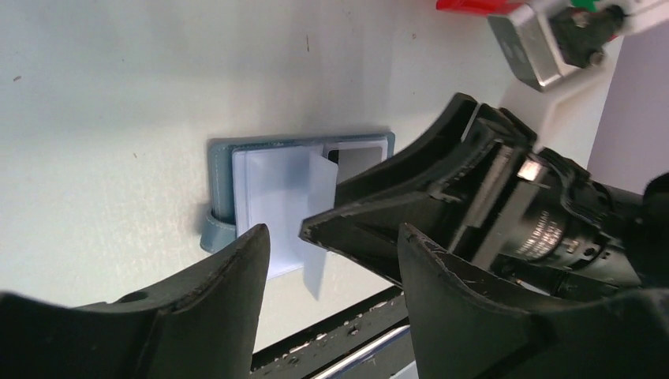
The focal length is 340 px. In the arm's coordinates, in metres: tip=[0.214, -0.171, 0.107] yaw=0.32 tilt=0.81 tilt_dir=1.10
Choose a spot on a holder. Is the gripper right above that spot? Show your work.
Holder: at (221, 159)
Going straight down, the gripper lands at: (249, 181)
Offset right in the image ≈ -0.014 m
Offset up in the image ≈ 0.015 m
Image right, in the arm's axes = (cos(yaw), sin(yaw)) = (cos(0.32), sin(0.32)) = (0.949, 0.315)
Image up, in the arm's axes = (-sin(yaw), cos(yaw)) = (-0.315, 0.949)
Move = offset right × image right + offset up × image up = -0.014 × (0.949, 0.315) + 0.015 × (-0.315, 0.949) = (-0.018, 0.010) m
Goal = tip + move = (0.214, -0.171) + (-0.018, 0.010) = (0.196, -0.161) m
Length of the move = √((-0.018)² + 0.010²) = 0.021 m
Lined up (within 0.02 m)? 0.021 ≥ 0.02, so no
